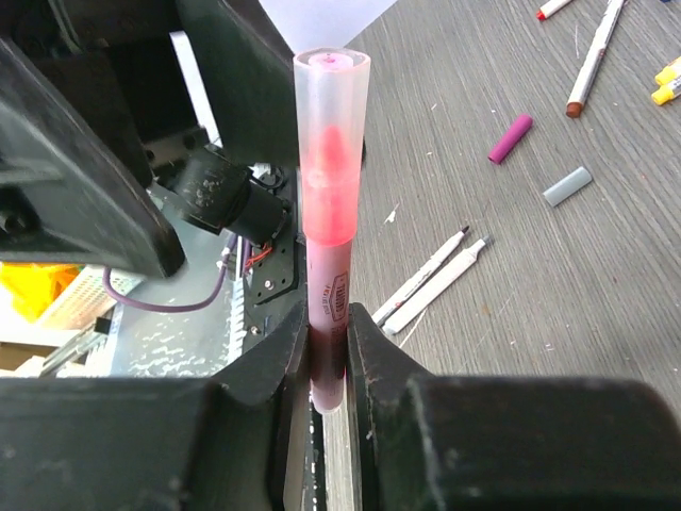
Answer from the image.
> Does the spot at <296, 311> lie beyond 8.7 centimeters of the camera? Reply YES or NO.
YES.
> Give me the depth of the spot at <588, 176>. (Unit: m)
I'd say 0.279 meters.
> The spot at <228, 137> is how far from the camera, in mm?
Estimated at 169 millimeters.
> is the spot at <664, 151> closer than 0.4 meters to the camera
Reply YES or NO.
YES.
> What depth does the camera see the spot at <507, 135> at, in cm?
Approximately 33.1 centimeters.
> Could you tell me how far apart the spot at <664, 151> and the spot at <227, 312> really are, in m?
It comes to 0.451 meters.
